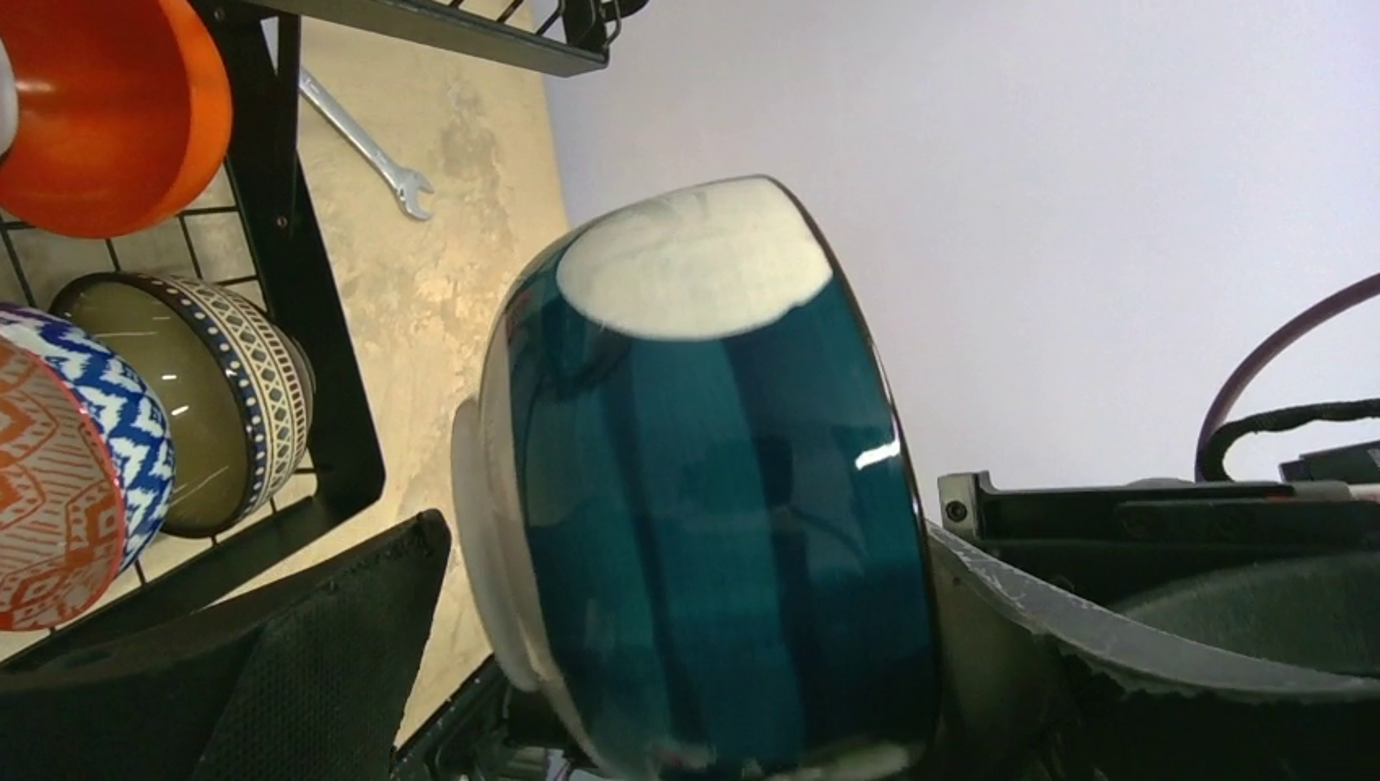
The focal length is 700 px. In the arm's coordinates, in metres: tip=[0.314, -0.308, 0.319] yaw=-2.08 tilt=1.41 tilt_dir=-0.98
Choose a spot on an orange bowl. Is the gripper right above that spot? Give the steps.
Orange bowl: at (122, 139)
Going straight down, the gripper lands at: (18, 530)
Offset right in the image ≈ 0.008 m
Offset up in the image ≈ 0.150 m
Image right, in the arm's axes = (cos(yaw), sin(yaw)) = (cos(-2.08), sin(-2.08)) = (-0.487, -0.873)
Image up, in the arm's axes = (-sin(yaw), cos(yaw)) = (0.873, -0.487)
Move = offset right × image right + offset up × image up = 0.008 × (-0.487, -0.873) + 0.150 × (0.873, -0.487) = (0.127, -0.080) m
New position = tip + move = (0.314, -0.308) + (0.127, -0.080) = (0.441, -0.388) m
Length of the move = √(0.127² + (-0.080)²) = 0.150 m
Lined up (within 0.02 m)? 0.150 ≥ 0.02, so no
